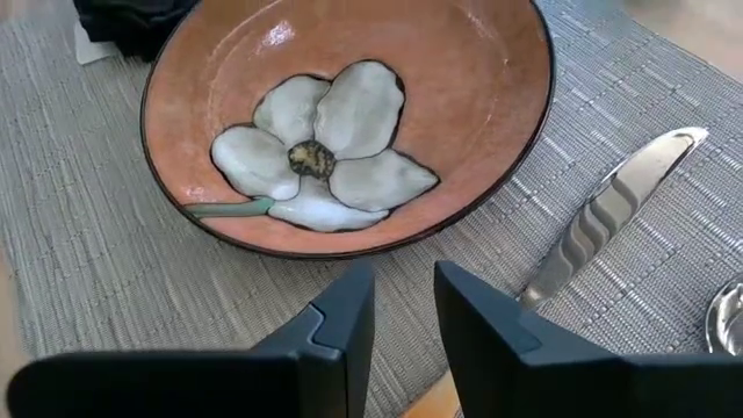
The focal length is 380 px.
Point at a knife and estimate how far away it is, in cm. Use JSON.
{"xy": [604, 211], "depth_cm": 17.1}
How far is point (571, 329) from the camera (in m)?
0.154
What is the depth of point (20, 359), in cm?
18.0
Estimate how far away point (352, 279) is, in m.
0.087
